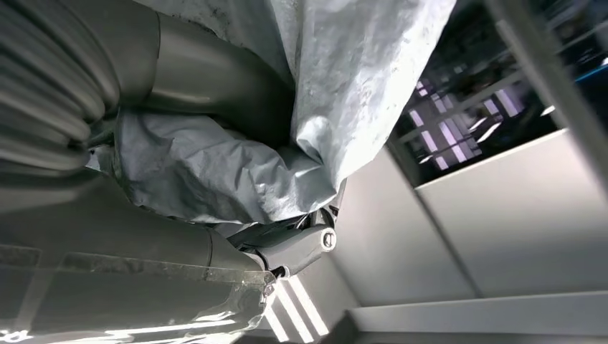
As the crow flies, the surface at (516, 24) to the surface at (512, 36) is 0.08 m.
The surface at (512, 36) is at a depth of 1.91 m.
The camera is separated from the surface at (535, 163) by 1.99 m.
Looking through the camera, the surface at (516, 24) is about 1.91 m away.
